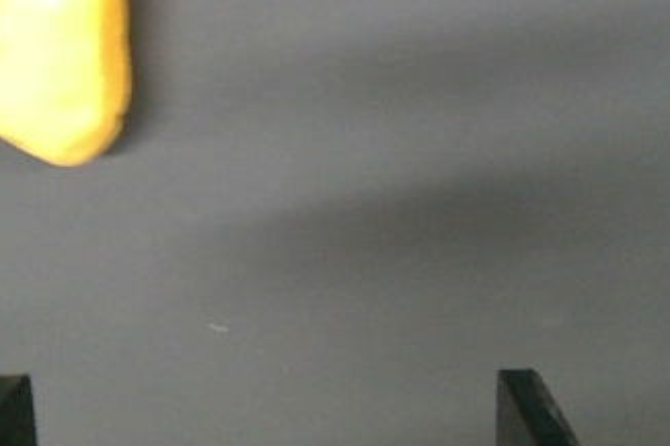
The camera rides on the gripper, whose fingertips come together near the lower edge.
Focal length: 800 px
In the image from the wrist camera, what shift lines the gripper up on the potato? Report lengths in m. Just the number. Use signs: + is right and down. [-0.093, -0.080]
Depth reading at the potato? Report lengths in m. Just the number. 0.305
